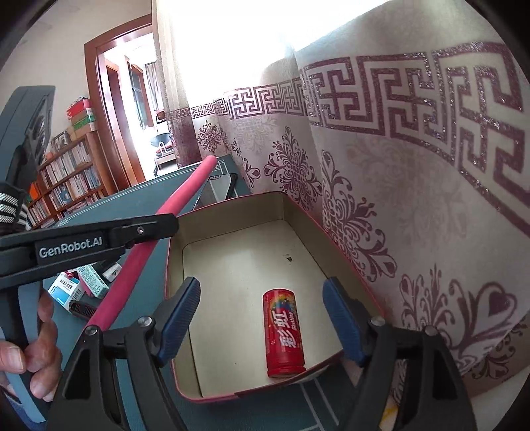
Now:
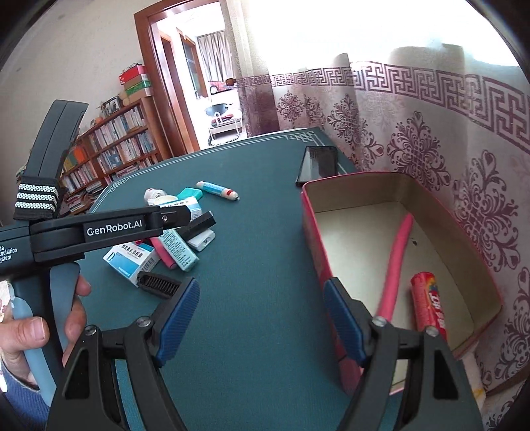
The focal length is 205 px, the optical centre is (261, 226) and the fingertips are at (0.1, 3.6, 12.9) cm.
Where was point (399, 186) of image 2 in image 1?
[277, 203]
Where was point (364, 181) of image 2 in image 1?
[243, 204]
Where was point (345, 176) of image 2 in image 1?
[224, 202]
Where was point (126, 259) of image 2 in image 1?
[62, 291]
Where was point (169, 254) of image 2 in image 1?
[86, 285]
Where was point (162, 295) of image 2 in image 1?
[87, 319]
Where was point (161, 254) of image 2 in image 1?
[84, 285]
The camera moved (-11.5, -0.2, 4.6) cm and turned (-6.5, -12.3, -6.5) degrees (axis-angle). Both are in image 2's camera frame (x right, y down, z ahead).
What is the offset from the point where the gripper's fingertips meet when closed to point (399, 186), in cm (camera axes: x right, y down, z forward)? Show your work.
Match in image 1: (277, 203)
Lens distortion: too large to triangulate
Depth by eye ≈ 25.8 cm
Right of the camera ≈ 21.3 cm
Down from the camera ≈ -6.3 cm
Offset = (right, down, depth) − fingertips = (21.3, -6.3, 25.8) − (0.1, 3.6, 12.9) = (21.2, -9.9, 12.9) cm
Between the fingers? no
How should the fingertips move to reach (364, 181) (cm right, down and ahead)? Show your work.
Match in image 1: (243, 204)
Lens distortion: too large to triangulate
Depth by eye ≈ 26.0 cm
Right of the camera ≈ 14.7 cm
Down from the camera ≈ -6.5 cm
Offset = (right, down, depth) − fingertips = (14.7, -6.5, 26.0) − (0.1, 3.6, 12.9) = (14.6, -10.1, 13.1) cm
Between the fingers? no
